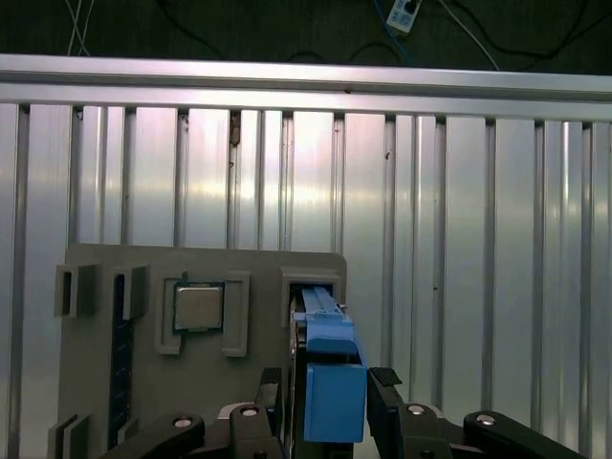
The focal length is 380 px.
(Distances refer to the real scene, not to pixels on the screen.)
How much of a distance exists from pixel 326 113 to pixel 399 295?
152 mm

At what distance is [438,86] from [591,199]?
15.3 cm

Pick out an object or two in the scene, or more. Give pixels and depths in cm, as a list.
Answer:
- disk (330, 383): 12.8 cm

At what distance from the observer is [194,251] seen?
280mm

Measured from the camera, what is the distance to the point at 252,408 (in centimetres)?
11.2

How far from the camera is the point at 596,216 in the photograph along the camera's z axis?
0.299 metres

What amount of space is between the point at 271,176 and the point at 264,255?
6.1 centimetres

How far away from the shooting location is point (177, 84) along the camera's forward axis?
29.3cm

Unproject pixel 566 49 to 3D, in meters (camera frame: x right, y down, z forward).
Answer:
(0.834, -0.586, 1.190)

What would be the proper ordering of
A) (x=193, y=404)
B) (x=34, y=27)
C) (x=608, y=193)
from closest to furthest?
(x=193, y=404), (x=608, y=193), (x=34, y=27)

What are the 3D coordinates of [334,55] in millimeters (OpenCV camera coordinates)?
(93, -541, 1148)

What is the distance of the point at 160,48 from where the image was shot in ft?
3.712

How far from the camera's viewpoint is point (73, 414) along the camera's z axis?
0.275 metres

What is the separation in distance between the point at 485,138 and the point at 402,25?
102.6cm

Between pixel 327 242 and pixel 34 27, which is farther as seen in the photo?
pixel 34 27

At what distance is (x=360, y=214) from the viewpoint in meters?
0.293

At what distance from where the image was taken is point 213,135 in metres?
0.290

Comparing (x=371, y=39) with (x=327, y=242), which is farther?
(x=371, y=39)
